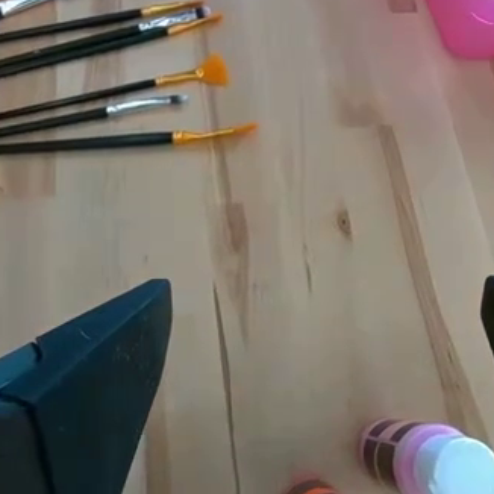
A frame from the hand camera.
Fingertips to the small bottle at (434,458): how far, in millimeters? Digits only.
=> 106
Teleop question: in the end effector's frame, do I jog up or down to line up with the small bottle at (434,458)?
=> down
